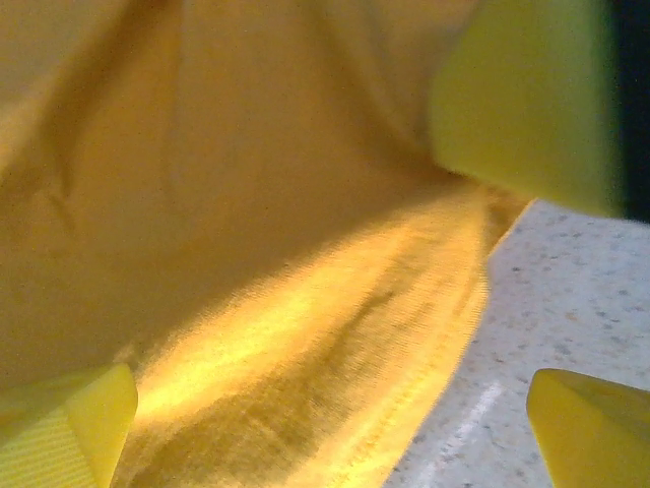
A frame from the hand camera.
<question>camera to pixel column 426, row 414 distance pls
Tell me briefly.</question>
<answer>The camera is separated from pixel column 426, row 414 by 6.9 in.</answer>
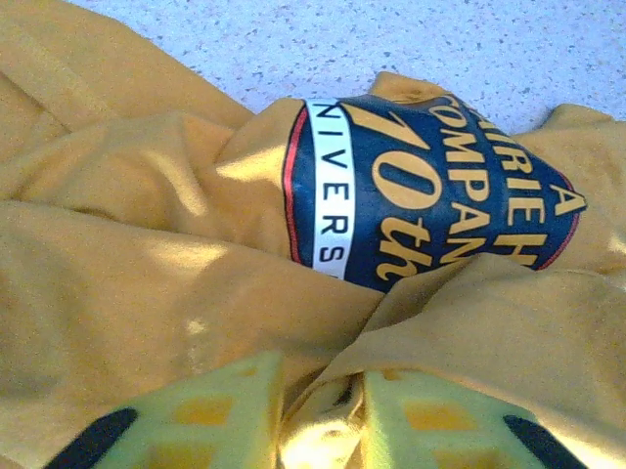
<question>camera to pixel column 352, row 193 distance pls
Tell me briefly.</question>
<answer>The camera is separated from pixel column 352, row 193 by 6.7 in.</answer>
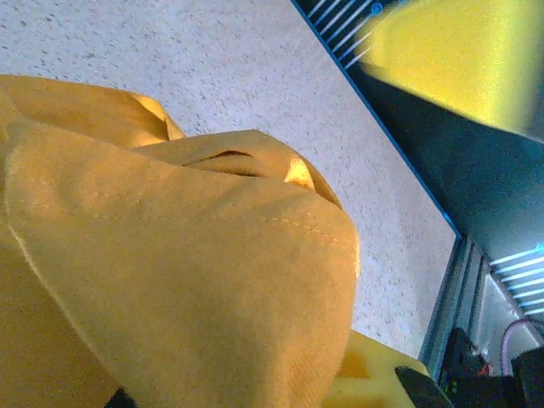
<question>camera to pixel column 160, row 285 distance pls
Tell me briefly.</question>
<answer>The camera is separated from pixel column 160, row 285 by 3.2 in.</answer>
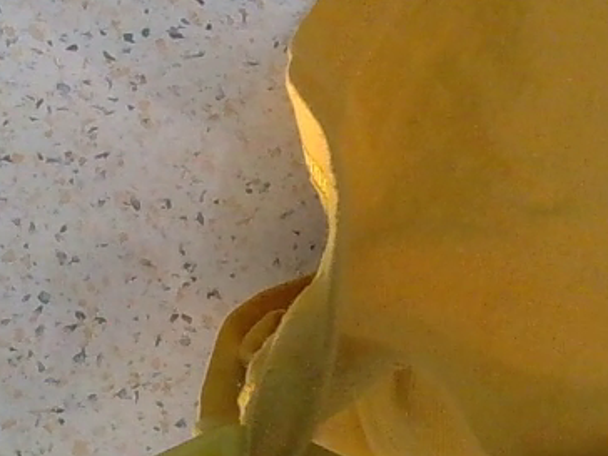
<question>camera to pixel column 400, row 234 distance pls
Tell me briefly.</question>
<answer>The camera is separated from pixel column 400, row 234 by 6.6 in.</answer>
